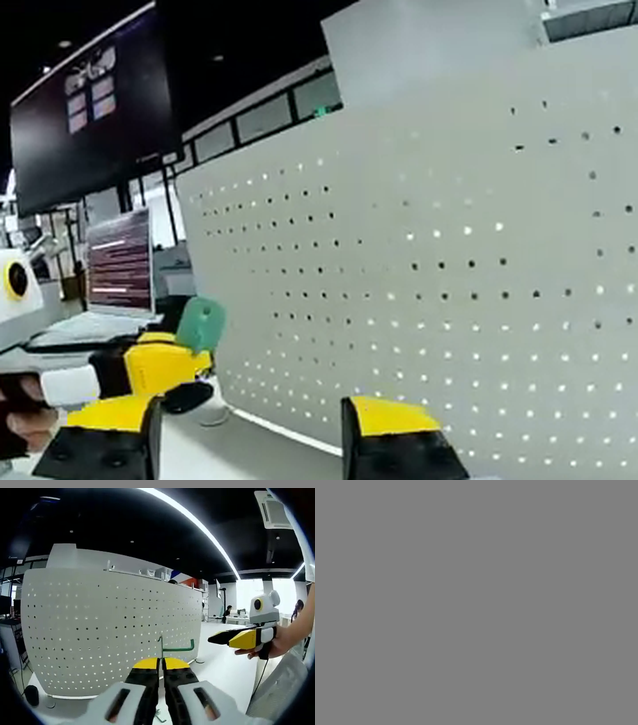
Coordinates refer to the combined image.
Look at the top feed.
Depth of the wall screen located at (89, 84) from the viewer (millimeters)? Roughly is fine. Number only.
660

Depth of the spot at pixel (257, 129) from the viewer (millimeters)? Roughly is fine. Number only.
4477

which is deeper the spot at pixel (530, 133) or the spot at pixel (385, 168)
spot at pixel (385, 168)

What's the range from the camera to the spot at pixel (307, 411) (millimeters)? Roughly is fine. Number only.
422

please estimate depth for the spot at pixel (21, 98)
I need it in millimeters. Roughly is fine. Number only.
732

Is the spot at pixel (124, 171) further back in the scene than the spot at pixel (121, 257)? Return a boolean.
false

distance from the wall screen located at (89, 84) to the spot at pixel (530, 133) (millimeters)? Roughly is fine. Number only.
823

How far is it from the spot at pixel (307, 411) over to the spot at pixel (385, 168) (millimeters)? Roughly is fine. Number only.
296

